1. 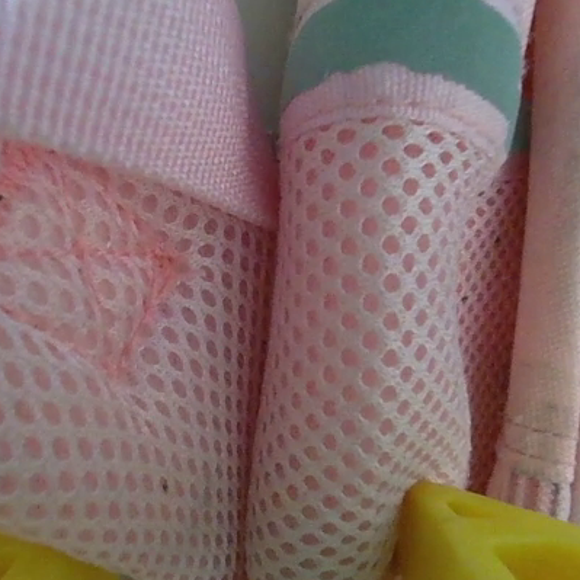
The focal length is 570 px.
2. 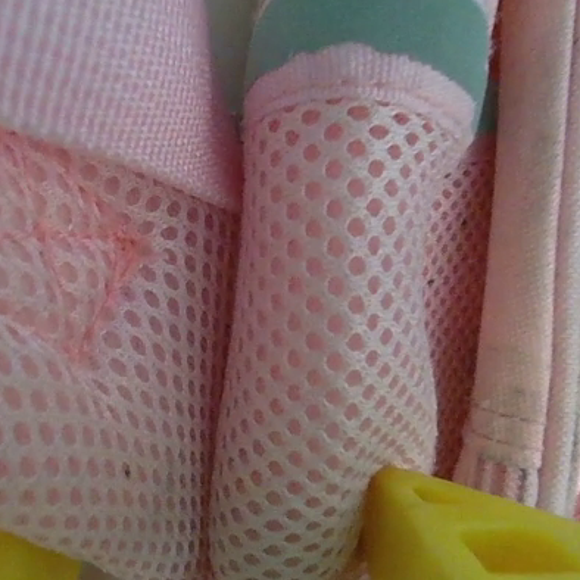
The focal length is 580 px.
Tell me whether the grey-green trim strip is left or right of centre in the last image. Right.
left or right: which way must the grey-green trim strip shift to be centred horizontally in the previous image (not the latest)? Left.
